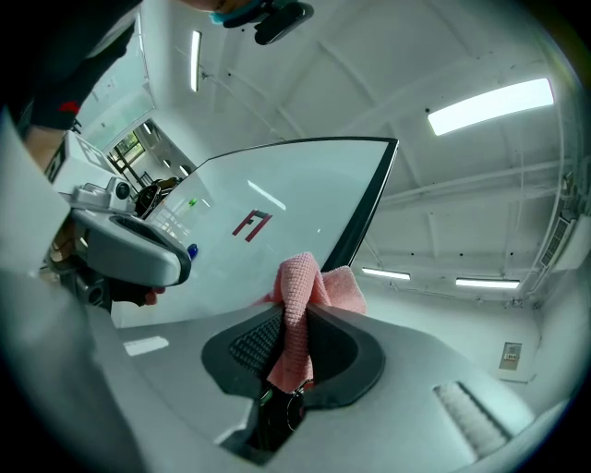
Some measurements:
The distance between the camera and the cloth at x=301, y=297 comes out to 0.1 m.
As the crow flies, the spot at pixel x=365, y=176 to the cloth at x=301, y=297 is 0.2 m.
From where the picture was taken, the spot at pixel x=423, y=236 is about 2.1 m away.
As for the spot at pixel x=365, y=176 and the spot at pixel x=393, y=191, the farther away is the spot at pixel x=393, y=191.
